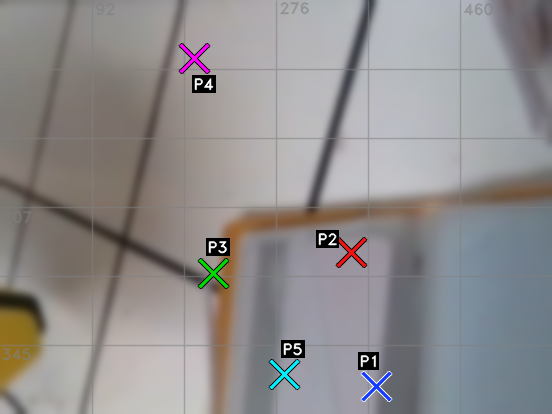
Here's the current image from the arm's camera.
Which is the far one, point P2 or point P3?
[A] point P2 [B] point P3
[B]
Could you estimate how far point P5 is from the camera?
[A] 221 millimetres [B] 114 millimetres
[A]
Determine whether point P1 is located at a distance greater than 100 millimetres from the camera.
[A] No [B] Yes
[B]
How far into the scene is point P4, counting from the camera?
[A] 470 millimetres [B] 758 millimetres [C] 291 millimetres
[C]
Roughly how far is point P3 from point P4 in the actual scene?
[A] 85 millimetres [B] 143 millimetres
[A]
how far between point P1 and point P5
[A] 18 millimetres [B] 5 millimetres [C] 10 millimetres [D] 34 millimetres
[D]
